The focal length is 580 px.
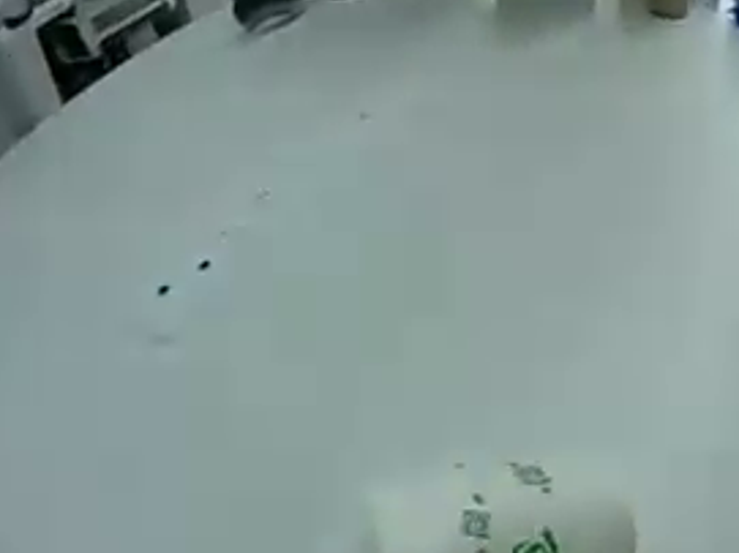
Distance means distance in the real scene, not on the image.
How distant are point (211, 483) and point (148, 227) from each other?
0.254 meters

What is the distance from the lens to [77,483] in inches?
11.45

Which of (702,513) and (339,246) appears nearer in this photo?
(702,513)

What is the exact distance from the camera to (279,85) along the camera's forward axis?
606 mm

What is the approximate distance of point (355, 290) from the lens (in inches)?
13.52

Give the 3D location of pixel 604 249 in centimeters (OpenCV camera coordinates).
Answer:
(13.9, -1.8, 32.6)

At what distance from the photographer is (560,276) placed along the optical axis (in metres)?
0.317

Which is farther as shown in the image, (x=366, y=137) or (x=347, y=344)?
(x=366, y=137)

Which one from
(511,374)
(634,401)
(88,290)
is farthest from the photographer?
(88,290)

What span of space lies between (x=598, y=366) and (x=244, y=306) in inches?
8.42

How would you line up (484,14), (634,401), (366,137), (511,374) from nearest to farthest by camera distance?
(634,401) → (511,374) → (366,137) → (484,14)

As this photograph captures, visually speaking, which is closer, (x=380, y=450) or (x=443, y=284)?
(x=380, y=450)

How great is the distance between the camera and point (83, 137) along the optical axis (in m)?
0.667

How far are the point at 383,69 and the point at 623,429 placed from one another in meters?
0.462

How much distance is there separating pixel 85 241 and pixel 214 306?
0.197 meters

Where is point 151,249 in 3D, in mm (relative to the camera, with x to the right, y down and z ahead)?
(-173, -25, 431)

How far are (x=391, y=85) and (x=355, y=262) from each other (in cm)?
25.7

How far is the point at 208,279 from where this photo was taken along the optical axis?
385 millimetres

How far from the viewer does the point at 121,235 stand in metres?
0.459

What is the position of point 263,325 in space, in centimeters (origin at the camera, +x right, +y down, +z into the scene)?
(-6.4, 2.7, 34.0)

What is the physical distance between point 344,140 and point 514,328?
252 millimetres

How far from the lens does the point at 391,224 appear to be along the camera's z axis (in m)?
0.382

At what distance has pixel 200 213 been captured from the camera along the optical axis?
449 mm
